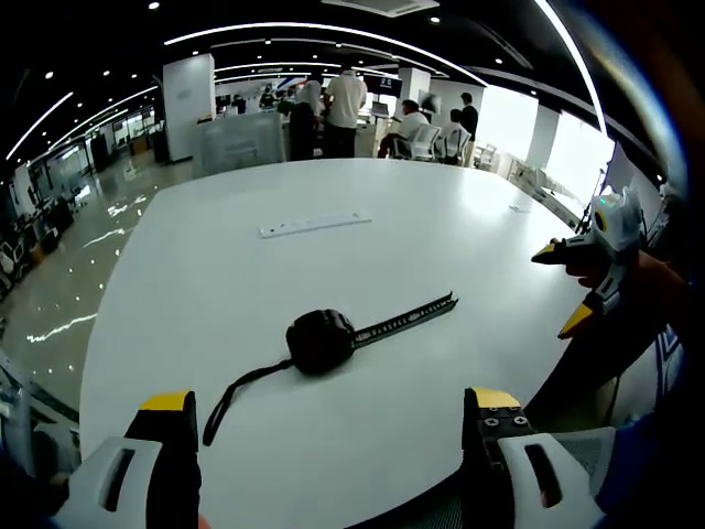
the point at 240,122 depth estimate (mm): 881
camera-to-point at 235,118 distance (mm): 856
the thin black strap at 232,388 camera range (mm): 271
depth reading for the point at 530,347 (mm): 324
